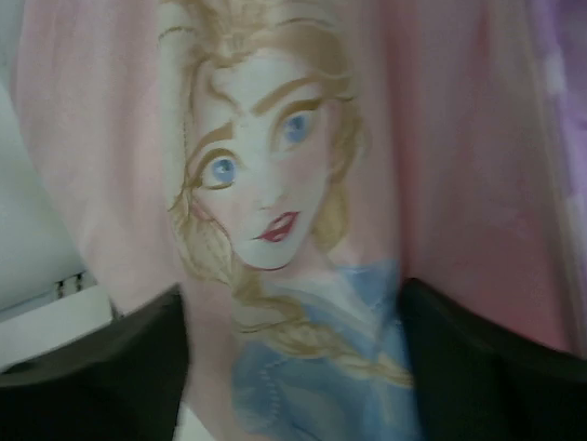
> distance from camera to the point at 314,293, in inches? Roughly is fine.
Approx. 5 in
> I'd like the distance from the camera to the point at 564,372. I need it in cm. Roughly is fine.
Approx. 7 cm
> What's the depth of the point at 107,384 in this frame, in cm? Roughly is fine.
Approx. 8 cm
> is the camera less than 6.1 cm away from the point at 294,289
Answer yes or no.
No
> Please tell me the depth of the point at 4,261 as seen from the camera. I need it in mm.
Approx. 643 mm
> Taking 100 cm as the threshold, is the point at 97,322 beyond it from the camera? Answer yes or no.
No
